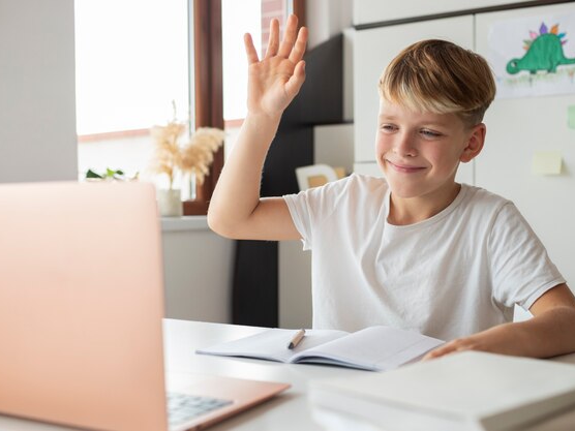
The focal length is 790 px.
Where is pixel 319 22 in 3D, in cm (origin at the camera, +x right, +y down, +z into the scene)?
(15, -94, 383)

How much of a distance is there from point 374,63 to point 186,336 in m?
1.90

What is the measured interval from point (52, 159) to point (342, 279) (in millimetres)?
1275

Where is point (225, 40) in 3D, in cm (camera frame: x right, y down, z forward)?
(-29, -81, 366)

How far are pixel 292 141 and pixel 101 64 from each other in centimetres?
92

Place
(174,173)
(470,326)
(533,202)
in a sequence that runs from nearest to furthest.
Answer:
(470,326), (533,202), (174,173)

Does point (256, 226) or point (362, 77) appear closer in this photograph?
point (256, 226)

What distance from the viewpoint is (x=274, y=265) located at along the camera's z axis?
3468 millimetres

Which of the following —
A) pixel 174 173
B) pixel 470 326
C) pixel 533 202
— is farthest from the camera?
pixel 174 173

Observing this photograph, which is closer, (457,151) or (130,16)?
(457,151)

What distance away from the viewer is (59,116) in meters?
2.44

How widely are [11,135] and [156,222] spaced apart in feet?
6.07

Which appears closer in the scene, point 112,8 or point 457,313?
point 457,313

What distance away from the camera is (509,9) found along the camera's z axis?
270 centimetres

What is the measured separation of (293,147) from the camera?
349 cm

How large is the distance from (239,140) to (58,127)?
117 centimetres

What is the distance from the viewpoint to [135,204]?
2.09 ft

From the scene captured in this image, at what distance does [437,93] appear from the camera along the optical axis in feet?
4.28

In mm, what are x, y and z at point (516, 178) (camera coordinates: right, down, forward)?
(786, -128, 2709)

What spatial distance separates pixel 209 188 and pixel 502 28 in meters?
1.46

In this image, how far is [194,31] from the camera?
350 centimetres

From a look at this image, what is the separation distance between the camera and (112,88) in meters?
3.04

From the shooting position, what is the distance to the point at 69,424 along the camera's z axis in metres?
0.71
